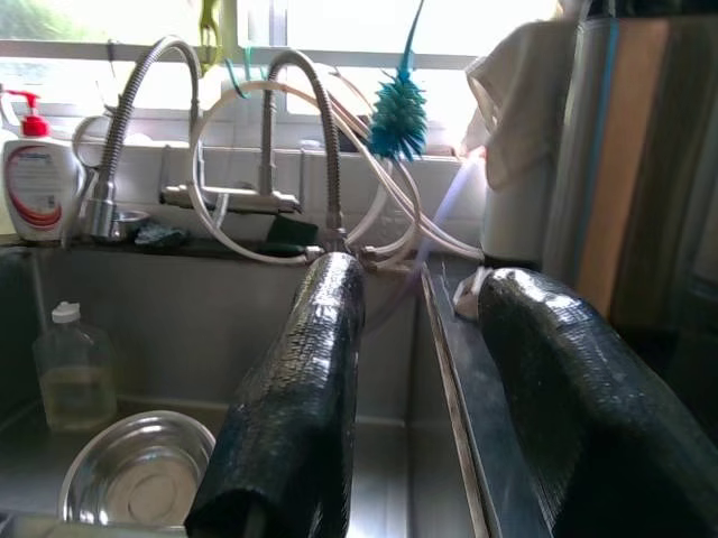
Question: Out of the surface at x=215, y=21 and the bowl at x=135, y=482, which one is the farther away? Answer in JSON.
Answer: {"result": "surface at x=215, y=21"}

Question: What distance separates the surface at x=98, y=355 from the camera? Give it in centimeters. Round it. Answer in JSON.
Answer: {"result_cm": 58}

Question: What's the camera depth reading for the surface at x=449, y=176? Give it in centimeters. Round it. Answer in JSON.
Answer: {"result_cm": 58}

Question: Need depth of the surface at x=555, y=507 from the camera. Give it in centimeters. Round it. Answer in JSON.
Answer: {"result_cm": 6}

